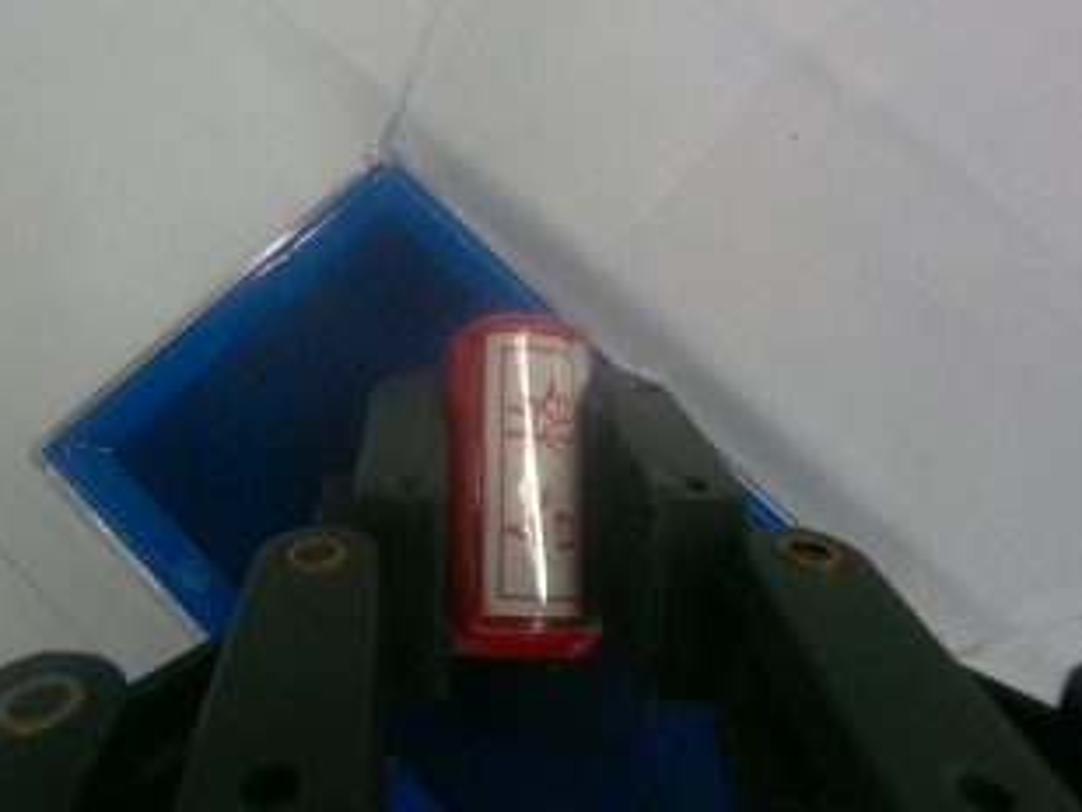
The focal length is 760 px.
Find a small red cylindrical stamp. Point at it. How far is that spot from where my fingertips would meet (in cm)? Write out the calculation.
Where the fingertips would meet: at (507, 435), depth ≈ 11.2 cm
Small red cylindrical stamp: at (516, 358), depth ≈ 9.3 cm
Ahead = object depth - fingertip depth = 9.3 - 11.2 = -1.9 cm
Right of the fingertips ≈ 0.0 cm
Down from the fingertips ≈ -1.0 cm
Distance = sqrt(ahead^2 + right^2 + down^2) = sqrt((-1.9)^2 + 0.0^2 + (-1.0)^2) = 2.1 cm
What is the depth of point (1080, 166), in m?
0.180
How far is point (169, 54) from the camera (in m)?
0.169
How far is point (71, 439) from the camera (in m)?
0.128
